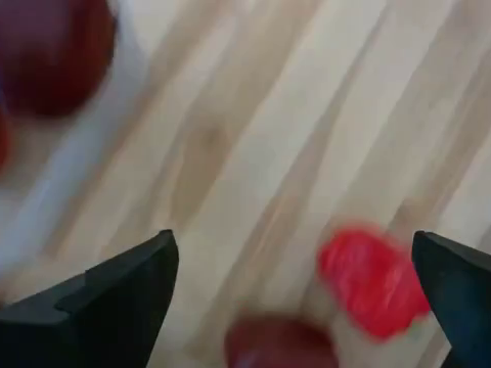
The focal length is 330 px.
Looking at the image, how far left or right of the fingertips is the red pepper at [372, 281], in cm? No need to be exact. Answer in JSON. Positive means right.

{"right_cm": 5}

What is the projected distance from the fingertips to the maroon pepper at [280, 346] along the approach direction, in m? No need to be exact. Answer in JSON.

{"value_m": 0.07}

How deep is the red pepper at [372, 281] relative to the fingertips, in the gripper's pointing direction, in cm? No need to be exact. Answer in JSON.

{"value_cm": 8}

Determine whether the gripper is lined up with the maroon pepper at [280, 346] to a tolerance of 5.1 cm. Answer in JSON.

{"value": false}

